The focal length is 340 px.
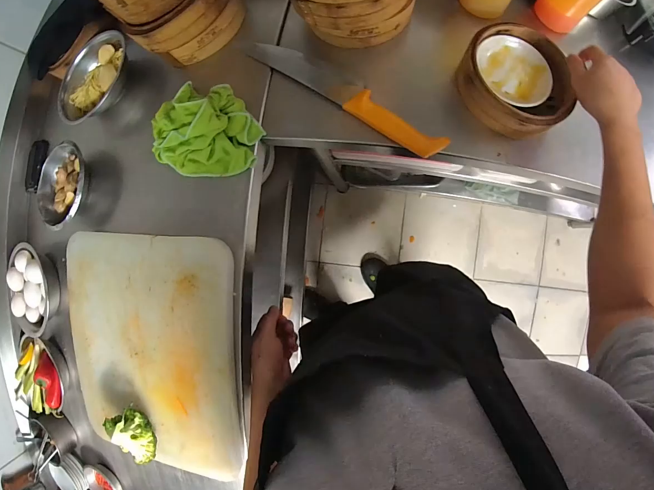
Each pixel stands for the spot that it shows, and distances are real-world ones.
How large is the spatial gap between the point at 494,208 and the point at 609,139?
1026 mm

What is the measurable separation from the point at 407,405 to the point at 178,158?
1.464 feet

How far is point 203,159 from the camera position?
0.45 metres

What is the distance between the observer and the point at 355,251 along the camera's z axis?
1.30 metres

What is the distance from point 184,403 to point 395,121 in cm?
50.7

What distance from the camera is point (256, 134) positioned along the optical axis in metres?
0.45

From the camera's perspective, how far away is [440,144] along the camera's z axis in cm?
41.1

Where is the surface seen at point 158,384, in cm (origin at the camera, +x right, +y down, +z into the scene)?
(-27.2, 20.9, 45.8)

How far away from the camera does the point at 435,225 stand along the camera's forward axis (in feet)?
4.18

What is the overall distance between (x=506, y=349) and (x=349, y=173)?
84.0 centimetres

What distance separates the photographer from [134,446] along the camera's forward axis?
426mm

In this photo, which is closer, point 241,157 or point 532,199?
point 241,157

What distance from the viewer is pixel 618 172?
0.26 meters

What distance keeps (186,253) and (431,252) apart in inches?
40.26

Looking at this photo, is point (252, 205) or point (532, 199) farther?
point (532, 199)

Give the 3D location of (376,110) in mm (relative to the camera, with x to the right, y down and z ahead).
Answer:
(60, -176, 417)

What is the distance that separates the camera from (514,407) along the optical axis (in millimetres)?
172

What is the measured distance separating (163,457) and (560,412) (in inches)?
23.63

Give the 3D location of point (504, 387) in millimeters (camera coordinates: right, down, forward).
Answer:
(117, 95, 191)

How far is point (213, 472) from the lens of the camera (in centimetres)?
45.8
